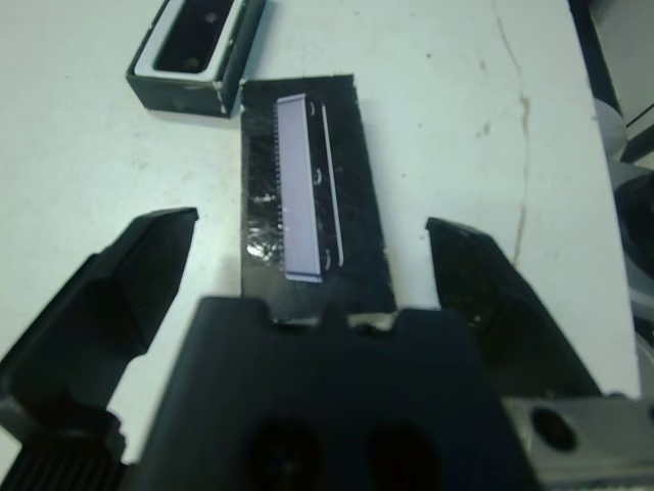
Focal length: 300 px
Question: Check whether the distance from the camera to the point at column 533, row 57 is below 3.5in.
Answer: nope

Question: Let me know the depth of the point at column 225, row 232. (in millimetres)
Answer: That's 140mm.

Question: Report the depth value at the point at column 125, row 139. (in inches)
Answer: I'd estimate 6.3in.

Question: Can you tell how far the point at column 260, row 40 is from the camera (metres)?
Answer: Maybe 0.186m.

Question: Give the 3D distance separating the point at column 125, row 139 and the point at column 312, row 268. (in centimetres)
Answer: It comes to 12.9cm.

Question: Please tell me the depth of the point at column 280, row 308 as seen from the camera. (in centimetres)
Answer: I'd estimate 10.0cm.

